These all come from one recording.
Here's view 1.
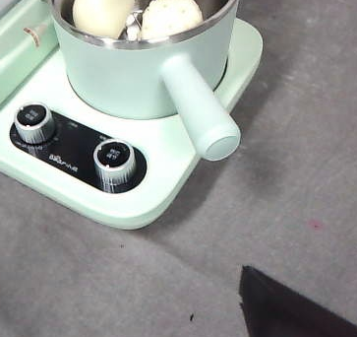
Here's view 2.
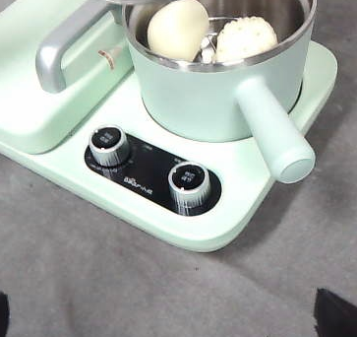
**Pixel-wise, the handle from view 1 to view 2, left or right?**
Right.

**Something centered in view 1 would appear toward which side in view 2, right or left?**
Right.

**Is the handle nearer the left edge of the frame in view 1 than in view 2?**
Yes.

